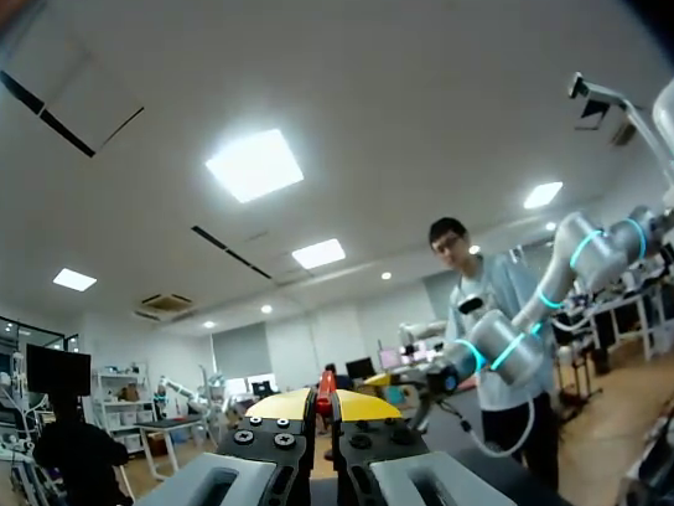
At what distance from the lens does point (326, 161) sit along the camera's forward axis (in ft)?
6.743

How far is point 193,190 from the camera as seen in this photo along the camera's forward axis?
1859 mm

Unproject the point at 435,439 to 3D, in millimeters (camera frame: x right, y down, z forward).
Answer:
(686, 1237, 1353)

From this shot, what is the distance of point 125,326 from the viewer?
11.945ft

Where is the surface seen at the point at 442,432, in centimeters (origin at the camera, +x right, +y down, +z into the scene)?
(73.3, 118.2, 136.0)

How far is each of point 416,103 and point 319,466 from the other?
3.645 metres

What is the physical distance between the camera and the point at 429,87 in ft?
5.031

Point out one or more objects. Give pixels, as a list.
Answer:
- red tape (325, 397)

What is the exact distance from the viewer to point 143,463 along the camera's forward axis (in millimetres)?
2083

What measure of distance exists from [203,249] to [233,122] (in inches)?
65.26

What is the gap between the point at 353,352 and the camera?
4818 millimetres

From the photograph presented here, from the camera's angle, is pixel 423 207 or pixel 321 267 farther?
pixel 321 267

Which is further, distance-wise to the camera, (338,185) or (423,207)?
(423,207)

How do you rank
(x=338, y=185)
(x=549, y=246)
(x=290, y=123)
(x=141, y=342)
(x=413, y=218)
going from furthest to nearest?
(x=549, y=246)
(x=141, y=342)
(x=413, y=218)
(x=338, y=185)
(x=290, y=123)

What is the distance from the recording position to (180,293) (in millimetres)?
3417

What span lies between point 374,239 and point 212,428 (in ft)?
10.283

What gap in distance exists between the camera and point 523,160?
248.7 centimetres

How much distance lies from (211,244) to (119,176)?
4.412 feet
